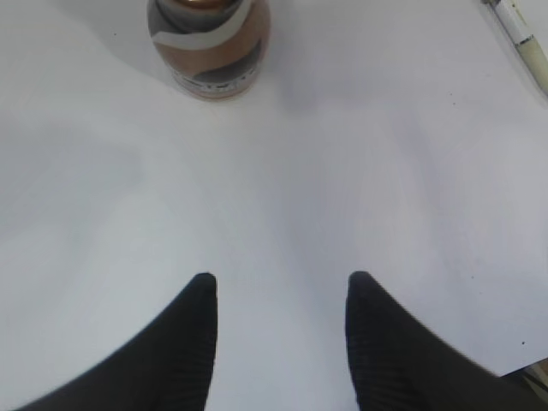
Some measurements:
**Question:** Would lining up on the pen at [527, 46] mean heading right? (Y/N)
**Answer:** Y.

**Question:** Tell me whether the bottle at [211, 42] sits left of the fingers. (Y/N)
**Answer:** Y.

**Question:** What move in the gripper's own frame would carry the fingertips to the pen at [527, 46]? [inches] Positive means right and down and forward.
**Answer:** [6.7, -2.4, 8.2]

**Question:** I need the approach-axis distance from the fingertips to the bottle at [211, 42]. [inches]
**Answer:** 3.4

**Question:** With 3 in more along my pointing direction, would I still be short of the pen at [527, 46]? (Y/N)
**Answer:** Y.

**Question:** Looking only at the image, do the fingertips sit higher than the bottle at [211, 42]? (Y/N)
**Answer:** N.

